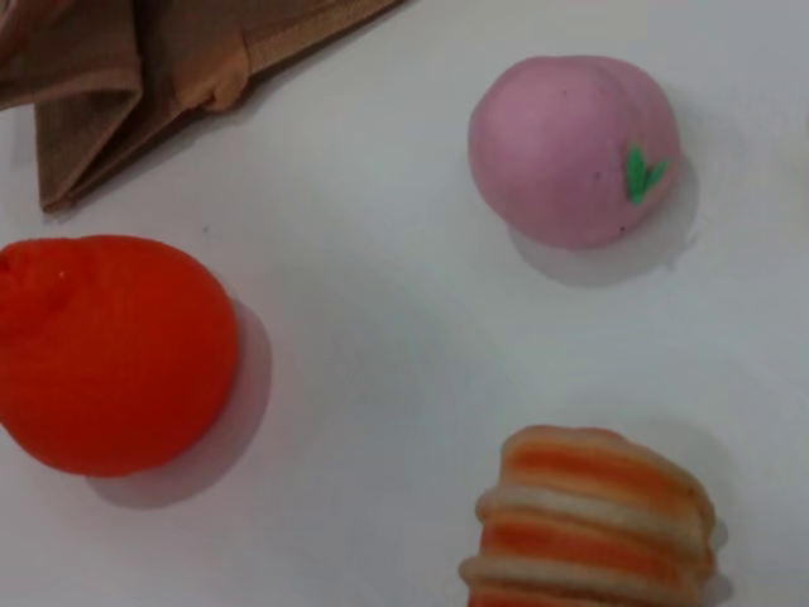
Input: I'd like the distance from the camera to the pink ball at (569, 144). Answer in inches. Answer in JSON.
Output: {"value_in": 8.1}
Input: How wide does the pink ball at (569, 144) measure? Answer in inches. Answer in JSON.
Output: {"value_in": 2.4}
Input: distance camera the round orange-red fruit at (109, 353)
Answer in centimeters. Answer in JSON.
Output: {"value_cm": 22.9}
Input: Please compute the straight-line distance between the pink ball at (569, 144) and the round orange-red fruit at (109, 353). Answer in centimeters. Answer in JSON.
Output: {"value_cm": 14.6}
